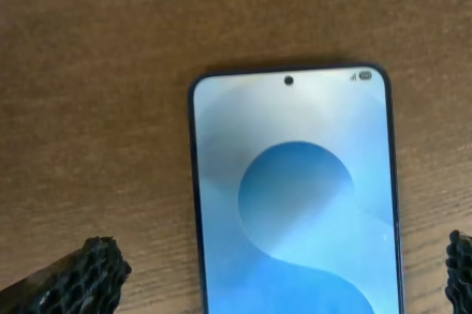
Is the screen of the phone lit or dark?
The screen of the phone is lit.

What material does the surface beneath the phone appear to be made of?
The surface appears to be made of wood.

tool tip to the phone at (293, 187), distance please
I need it in millimeters.
35

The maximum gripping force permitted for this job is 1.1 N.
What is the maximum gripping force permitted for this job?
1.1 N

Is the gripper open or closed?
It is open.

